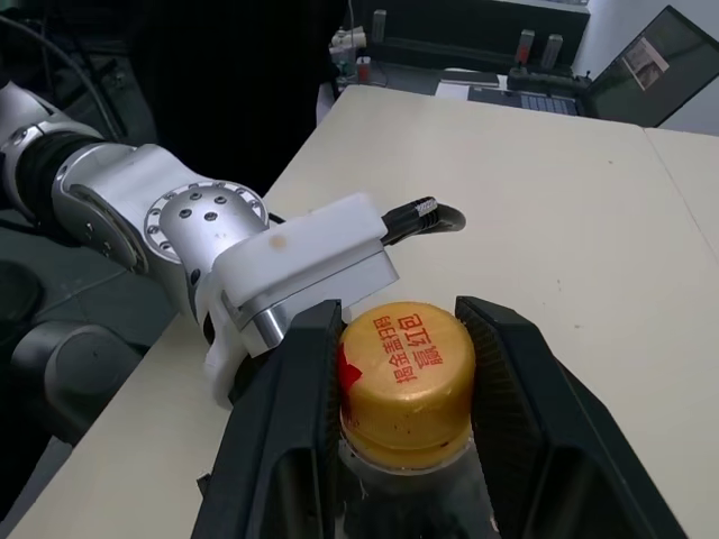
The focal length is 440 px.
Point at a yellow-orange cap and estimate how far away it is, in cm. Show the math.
Position in the image: (406, 367)
Opposite edges: (406, 302), (406, 467)
Size in pixels = 467 - 302 = 165 px
True size ≈ 3.1 cm
Depth = focal length · true size / size in pixels = 440 · 3.1 / 165 = 8.3 cm
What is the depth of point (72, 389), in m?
0.341
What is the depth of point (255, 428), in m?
0.062
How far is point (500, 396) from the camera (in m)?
0.073
